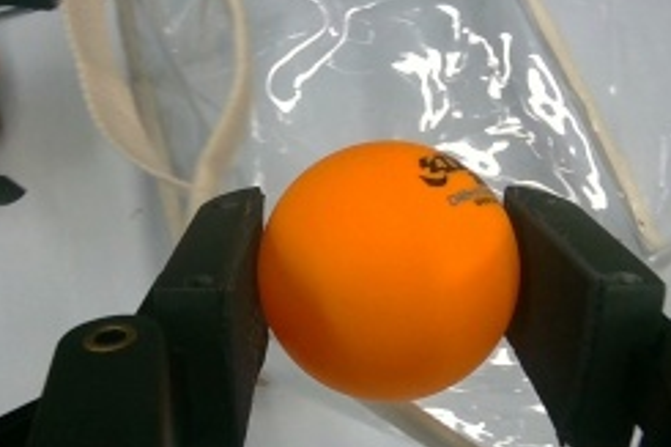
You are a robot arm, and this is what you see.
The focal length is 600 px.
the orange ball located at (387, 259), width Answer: 4.2 centimeters
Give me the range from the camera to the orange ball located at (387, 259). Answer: 8.9 centimeters
